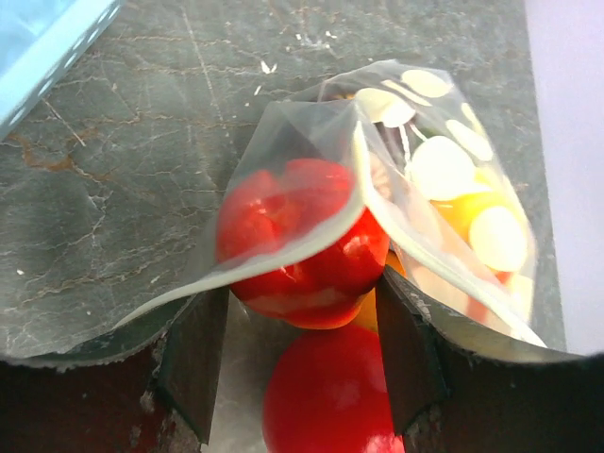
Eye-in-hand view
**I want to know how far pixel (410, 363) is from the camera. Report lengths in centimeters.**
10.1 centimeters

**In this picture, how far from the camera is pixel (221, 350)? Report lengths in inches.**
5.2 inches

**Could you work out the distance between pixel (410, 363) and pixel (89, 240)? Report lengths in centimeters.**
13.5 centimeters

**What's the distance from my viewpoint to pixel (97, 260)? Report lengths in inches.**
6.1 inches

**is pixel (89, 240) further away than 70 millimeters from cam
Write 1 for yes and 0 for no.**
1

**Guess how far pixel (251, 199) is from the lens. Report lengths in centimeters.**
12.9 centimeters

